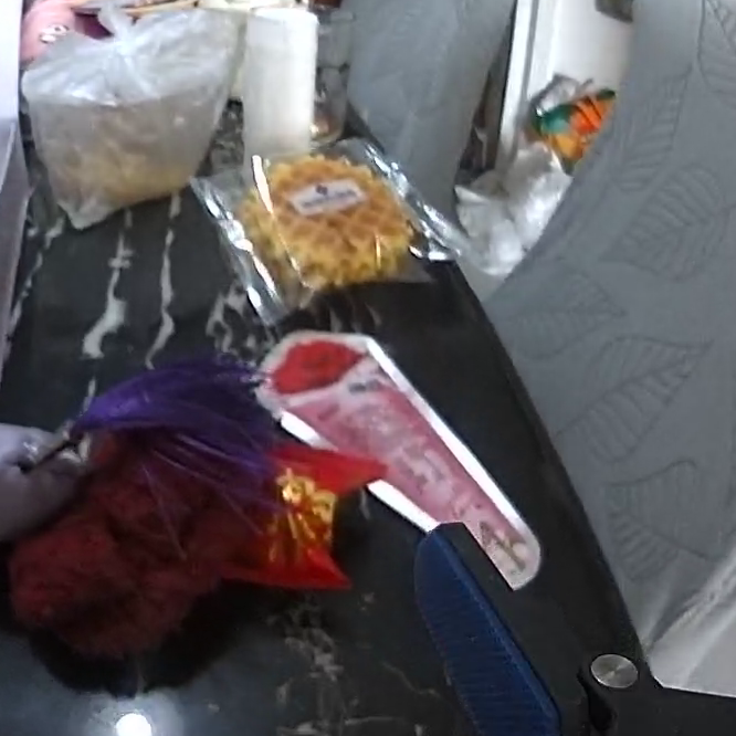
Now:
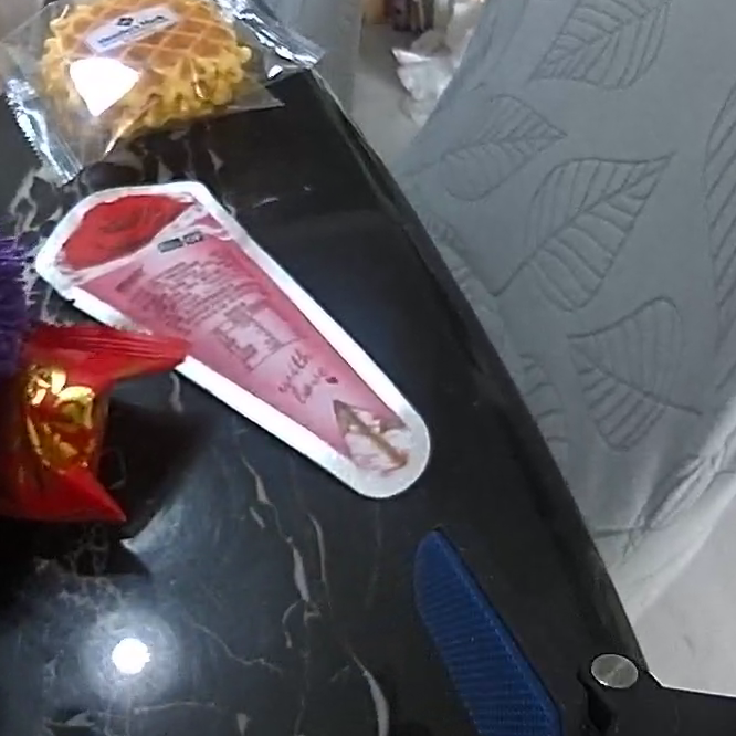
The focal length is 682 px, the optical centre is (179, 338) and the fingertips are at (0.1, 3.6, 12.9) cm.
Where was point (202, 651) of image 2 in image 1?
[391, 683]
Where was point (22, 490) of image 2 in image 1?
[272, 563]
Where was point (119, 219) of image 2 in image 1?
[313, 359]
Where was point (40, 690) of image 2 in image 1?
[275, 707]
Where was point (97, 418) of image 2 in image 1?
[330, 516]
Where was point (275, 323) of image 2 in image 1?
[439, 460]
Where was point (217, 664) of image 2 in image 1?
[401, 692]
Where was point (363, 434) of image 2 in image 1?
[498, 546]
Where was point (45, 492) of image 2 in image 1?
[292, 566]
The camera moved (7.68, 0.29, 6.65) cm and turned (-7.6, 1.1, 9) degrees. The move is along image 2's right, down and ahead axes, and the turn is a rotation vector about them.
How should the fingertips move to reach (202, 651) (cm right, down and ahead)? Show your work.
Match in image 1: (391, 683)
Lens distortion: too large to triangulate
Estimated depth ≈ 14.8 cm
Right of the camera ≈ 0.5 cm
Down from the camera ≈ 7.3 cm
From the fingertips = (right, down, depth) - fingertips = (0.5, 7.3, 14.8) - (0.1, 3.6, 12.9) = (0.4, 3.7, 1.9) cm
Between the fingers? no
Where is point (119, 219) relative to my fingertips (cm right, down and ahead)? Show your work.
Match in image 1: (313, 359)
Lens distortion: small
Without the rotation = (313, 359) rotated by (7.6, -1.1, -9) degrees = (295, 248)
Shift in x = 295 - 119 = 176 px
Pixels from centre = 295 - 179 = 116 px
Depth = (focal length · move right - pixels from centre · move ahead) / shift = (682 · 7.68 - 116 · 6.65) / 176 = (5237.76 - 771.4) / 176 = 4466.36 / 176 = 25.4 cm
Right of the camera = (x - centre x) · depth / focal length = (119 - 179) · 25.4 / 682 = -2.2 cm
Down from the camera = (y - centre y) · depth / focal length = (219 - 338) · 25.4 / 682 = -4.4 cm
From the fingertips = (right, down, depth) - fingertips = (-2.2, -4.4, 25.4) - (0.1, 3.6, 12.9) = (-2.3, -8.0, 12.5) cm
Between the fingers? no
